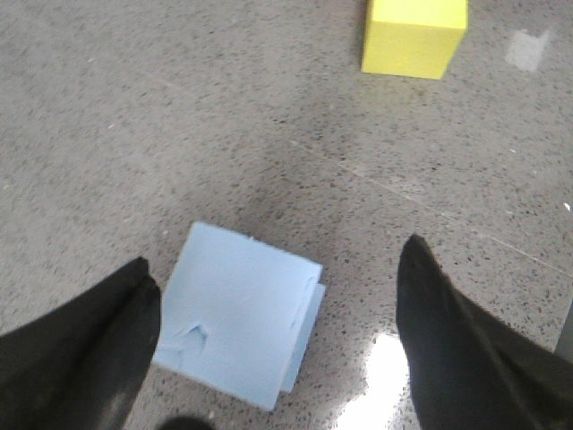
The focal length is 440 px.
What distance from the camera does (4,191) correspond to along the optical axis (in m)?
0.33

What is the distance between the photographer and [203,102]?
1.139 ft

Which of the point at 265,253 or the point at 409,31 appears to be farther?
the point at 409,31

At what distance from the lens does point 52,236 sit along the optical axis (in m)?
0.32

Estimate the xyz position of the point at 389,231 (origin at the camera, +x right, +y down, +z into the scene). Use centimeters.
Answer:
(7.2, 2.6, 31.0)

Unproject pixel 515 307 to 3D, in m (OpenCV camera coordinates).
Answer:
(0.150, 0.074, 0.292)

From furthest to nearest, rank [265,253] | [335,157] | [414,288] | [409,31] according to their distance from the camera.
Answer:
1. [335,157]
2. [409,31]
3. [265,253]
4. [414,288]

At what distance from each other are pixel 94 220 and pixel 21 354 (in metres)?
0.27

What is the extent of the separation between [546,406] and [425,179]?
0.27 m

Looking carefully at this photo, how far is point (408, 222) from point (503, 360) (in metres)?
0.24

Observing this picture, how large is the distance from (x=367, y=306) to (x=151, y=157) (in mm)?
192

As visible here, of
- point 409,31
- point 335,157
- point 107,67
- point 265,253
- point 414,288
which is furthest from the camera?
point 107,67

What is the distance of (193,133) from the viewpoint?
0.34 meters

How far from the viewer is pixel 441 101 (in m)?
0.34

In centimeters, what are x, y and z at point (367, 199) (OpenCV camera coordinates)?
(5.8, 0.3, 31.8)

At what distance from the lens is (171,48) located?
364mm

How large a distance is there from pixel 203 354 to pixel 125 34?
29.5cm

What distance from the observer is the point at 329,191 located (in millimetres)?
321

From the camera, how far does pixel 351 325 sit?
0.29 metres

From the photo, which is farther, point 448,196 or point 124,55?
point 124,55

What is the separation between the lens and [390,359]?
0.28 metres

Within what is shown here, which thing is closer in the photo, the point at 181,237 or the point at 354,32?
the point at 181,237

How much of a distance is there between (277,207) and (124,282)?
22.5 centimetres
